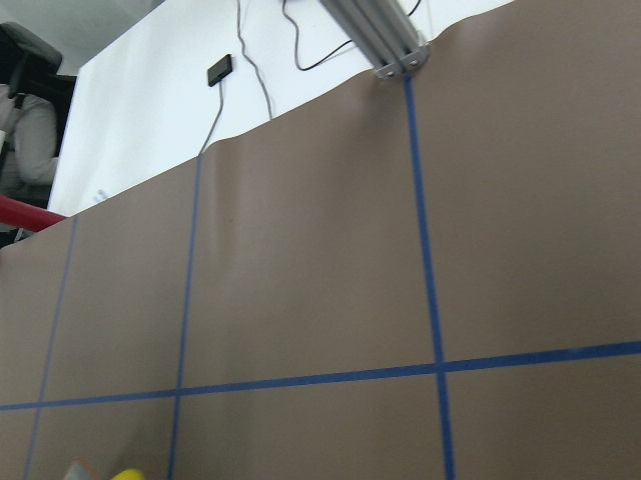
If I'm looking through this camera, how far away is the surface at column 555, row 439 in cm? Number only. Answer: 39.6
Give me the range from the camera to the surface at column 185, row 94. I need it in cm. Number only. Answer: 112.1
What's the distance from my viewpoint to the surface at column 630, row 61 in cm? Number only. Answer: 44.6
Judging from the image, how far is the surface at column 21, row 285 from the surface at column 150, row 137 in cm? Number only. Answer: 46.8
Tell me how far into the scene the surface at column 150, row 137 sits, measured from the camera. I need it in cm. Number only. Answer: 116.2
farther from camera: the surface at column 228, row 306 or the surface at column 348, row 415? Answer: surface at column 228, row 306
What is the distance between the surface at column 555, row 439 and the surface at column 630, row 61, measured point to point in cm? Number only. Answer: 36.3
